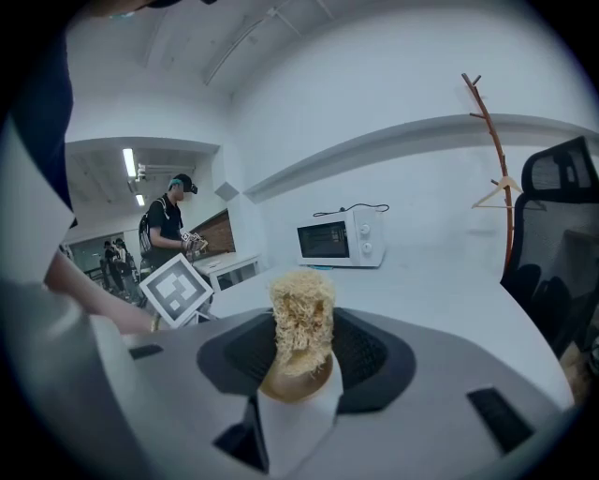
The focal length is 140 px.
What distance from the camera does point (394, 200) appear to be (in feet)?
2.747

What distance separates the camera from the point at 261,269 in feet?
4.870

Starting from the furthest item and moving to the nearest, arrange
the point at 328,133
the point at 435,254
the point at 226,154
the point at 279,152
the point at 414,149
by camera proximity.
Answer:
1. the point at 226,154
2. the point at 279,152
3. the point at 328,133
4. the point at 414,149
5. the point at 435,254

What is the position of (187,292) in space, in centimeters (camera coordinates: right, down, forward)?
(-13.0, 5.8, 12.6)

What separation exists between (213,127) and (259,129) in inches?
28.28

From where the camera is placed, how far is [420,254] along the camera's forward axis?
0.569 meters

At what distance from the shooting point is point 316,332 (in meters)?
0.097

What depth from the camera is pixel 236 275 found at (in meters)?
1.895

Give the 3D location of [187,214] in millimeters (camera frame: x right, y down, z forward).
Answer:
(-3322, -721, 3314)

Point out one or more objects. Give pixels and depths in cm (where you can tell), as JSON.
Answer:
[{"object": "scrubber", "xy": [301, 314], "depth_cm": 9.9}, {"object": "bowl", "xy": [298, 383]}]

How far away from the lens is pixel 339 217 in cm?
58.6

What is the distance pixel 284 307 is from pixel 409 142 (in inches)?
45.19

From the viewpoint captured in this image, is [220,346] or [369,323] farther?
[369,323]

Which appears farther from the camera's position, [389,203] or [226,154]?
[226,154]

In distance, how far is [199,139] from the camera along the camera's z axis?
1210 mm

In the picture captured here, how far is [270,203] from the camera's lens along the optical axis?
4.984 feet

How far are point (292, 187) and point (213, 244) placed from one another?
2304 millimetres

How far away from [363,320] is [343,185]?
42.81 inches
